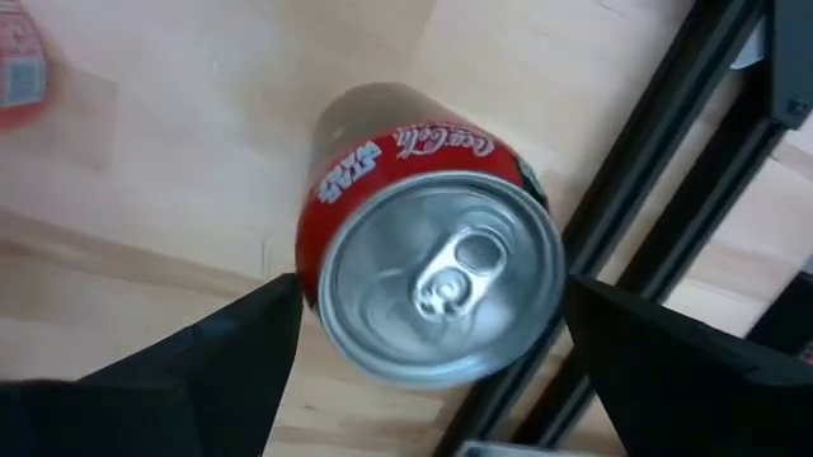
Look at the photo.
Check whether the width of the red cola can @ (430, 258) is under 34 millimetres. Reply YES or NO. NO
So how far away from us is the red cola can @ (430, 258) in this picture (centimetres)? 9.1
